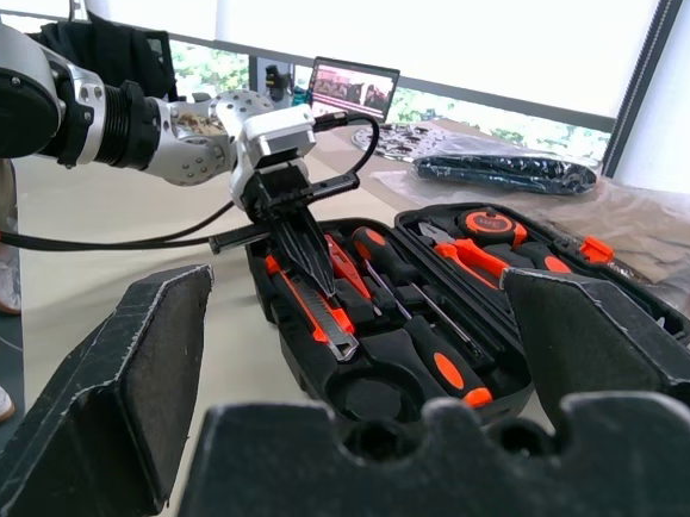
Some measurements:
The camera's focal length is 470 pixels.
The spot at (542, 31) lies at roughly 91.7 centimeters from the camera.
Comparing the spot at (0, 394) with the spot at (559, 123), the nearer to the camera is the spot at (559, 123).
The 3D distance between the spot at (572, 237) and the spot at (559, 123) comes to 51.7 centimeters.
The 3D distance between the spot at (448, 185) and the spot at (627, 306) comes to 59.0 centimeters.
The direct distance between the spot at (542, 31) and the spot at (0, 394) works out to 148.9 centimeters.
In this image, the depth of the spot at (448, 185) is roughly 64.5 centimeters.
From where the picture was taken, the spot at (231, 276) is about 41.0 centimeters away.
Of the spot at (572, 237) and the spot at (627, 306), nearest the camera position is the spot at (627, 306).
